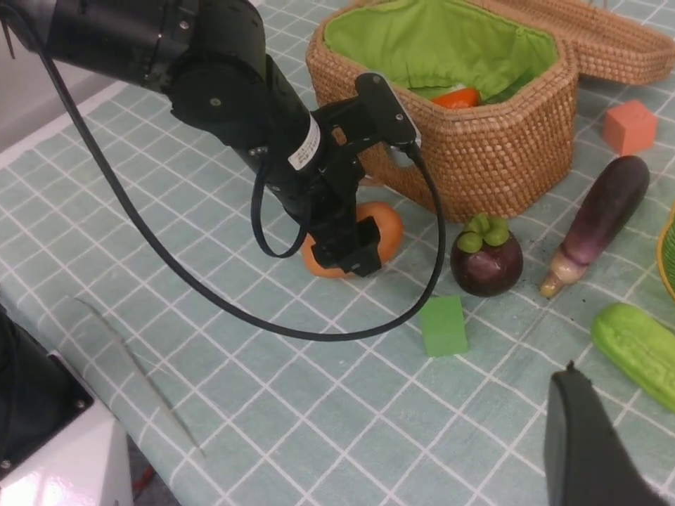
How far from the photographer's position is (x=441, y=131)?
53.3cm

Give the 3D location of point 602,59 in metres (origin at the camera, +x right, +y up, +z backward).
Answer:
(0.262, 0.192, -0.617)

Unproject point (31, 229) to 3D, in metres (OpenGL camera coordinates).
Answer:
(-0.347, 0.026, -0.764)

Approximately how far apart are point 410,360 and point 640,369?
6.99 inches

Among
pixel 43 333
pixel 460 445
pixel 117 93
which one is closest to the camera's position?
pixel 460 445

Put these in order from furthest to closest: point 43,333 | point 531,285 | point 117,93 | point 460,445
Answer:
1. point 117,93
2. point 43,333
3. point 531,285
4. point 460,445

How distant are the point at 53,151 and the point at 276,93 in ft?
1.86

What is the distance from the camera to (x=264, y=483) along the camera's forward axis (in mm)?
485

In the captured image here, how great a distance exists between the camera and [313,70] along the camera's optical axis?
644 mm

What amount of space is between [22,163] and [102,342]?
1.208ft

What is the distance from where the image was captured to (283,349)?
0.56 metres

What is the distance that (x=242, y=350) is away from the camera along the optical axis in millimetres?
575

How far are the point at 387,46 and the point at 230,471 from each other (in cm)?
46.9

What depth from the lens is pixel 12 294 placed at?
694 millimetres

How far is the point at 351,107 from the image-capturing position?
492 mm

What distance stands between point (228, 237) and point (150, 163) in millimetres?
191

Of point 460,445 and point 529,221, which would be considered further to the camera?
point 529,221

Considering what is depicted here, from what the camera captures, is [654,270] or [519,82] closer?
[654,270]

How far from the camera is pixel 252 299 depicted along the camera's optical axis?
614 millimetres

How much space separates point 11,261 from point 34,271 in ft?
0.14

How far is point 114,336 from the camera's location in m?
0.62

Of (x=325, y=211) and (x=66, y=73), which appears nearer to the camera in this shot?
(x=325, y=211)

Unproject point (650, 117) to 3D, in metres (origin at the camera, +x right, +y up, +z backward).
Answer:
(0.309, 0.135, -0.612)
